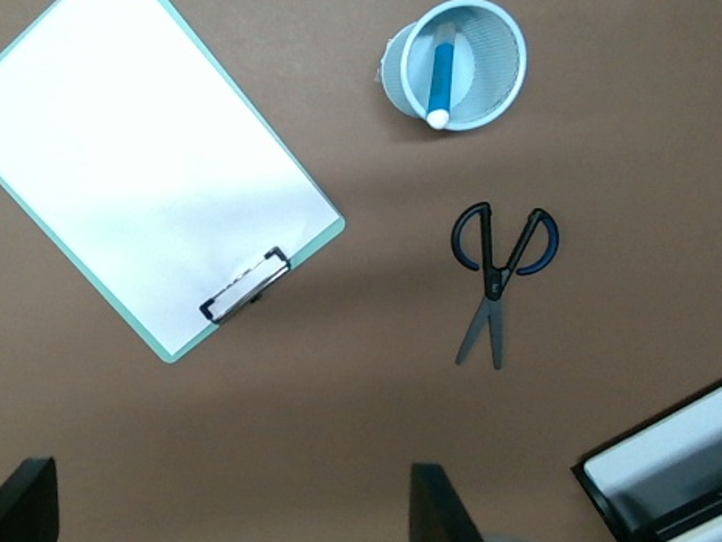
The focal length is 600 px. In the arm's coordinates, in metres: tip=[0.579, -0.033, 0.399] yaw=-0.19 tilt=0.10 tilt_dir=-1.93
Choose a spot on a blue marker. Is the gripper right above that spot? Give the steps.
Blue marker: at (438, 107)
Going straight down, the gripper lands at: (269, 231)
Offset right in the picture ~ 0.121 m
Offset up in the picture ~ 0.105 m
Picture right, in the arm's axes = (cos(yaw), sin(yaw)) = (cos(-0.19), sin(-0.19)) = (0.982, -0.189)
Picture up, in the arm's axes = (-sin(yaw), cos(yaw)) = (0.189, 0.982)
Move = offset right * picture right + offset up * picture up = 0.121 * (0.982, -0.189) + 0.105 * (0.189, 0.982) = (0.139, 0.080) m
Target = tip + move = (0.579, -0.033) + (0.139, 0.080) = (0.718, 0.047) m
Distance to move = sqrt(0.139**2 + 0.080**2) = 0.160 m
Lined up (within 0.02 m)? 0.160 >= 0.02, so no
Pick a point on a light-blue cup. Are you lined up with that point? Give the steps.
Light-blue cup: at (489, 47)
Going straight down, the gripper lands at: (269, 231)
Offset right in the picture ~ 0.174 m
Offset up in the picture ~ 0.152 m
Picture right, in the arm's axes = (cos(yaw), sin(yaw)) = (cos(-0.19), sin(-0.19)) = (0.982, -0.189)
Picture up, in the arm's axes = (-sin(yaw), cos(yaw)) = (0.189, 0.982)
Move = offset right * picture right + offset up * picture up = 0.174 * (0.982, -0.189) + 0.152 * (0.189, 0.982) = (0.200, 0.116) m
Target = tip + move = (0.579, -0.033) + (0.200, 0.116) = (0.779, 0.083) m
Distance to move = sqrt(0.200**2 + 0.116**2) = 0.231 m
Lined up (within 0.02 m)? 0.231 >= 0.02, so no
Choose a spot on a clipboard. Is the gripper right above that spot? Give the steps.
Clipboard: at (107, 120)
Going straight down, the gripper lands at: (269, 231)
Offset right in the picture ~ -0.142 m
Offset up in the picture ~ 0.101 m
Picture right, in the arm's axes = (cos(yaw), sin(yaw)) = (cos(-0.19), sin(-0.19)) = (0.982, -0.189)
Picture up, in the arm's axes = (-sin(yaw), cos(yaw)) = (0.189, 0.982)
Move = offset right * picture right + offset up * picture up = -0.142 * (0.982, -0.189) + 0.101 * (0.189, 0.982) = (-0.120, 0.126) m
Target = tip + move = (0.579, -0.033) + (-0.120, 0.126) = (0.459, 0.093) m
Distance to move = sqrt((-0.120)**2 + 0.126**2) = 0.174 m
Lined up (within 0.02 m)? 0.174 >= 0.02, so no
